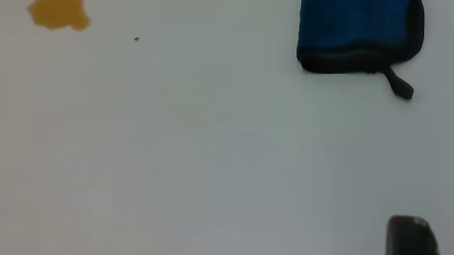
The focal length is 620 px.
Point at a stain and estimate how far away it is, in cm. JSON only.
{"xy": [59, 9], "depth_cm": 61.6}
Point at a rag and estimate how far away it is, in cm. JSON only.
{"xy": [360, 22], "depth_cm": 56.5}
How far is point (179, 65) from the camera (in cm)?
57.5
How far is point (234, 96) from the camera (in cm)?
55.5
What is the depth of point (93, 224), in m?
0.499
